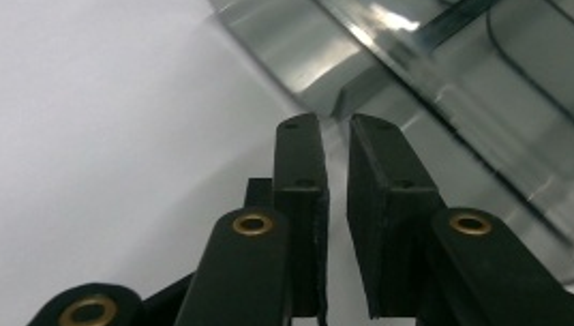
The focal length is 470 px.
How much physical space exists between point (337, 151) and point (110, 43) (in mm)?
77

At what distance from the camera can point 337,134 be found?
131 millimetres

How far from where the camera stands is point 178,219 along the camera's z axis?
0.123m

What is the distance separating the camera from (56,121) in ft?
0.435

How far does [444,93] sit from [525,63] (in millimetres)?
30

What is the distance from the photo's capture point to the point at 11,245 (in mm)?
118

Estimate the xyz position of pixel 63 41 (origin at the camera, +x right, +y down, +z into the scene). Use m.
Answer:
(-0.067, -0.036, 0.143)

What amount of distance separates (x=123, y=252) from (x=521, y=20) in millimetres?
141

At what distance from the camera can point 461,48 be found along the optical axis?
146 mm

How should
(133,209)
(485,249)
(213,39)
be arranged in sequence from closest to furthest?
(485,249) → (133,209) → (213,39)

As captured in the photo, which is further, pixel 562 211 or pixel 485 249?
pixel 562 211

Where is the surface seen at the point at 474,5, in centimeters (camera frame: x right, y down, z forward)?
(6.2, -5.2, 15.3)

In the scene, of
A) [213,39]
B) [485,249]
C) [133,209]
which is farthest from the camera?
[213,39]

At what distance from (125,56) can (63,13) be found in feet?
0.085

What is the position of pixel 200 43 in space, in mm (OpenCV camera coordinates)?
(-27, -36, 145)

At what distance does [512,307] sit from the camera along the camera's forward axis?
0.056m

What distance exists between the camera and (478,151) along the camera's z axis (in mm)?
130

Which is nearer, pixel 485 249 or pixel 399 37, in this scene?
pixel 485 249

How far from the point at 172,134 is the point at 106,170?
0.066 ft

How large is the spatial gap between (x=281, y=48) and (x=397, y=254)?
0.082m

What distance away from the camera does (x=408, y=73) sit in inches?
5.59

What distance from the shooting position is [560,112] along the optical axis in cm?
13.9

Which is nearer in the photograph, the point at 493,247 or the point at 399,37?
the point at 493,247
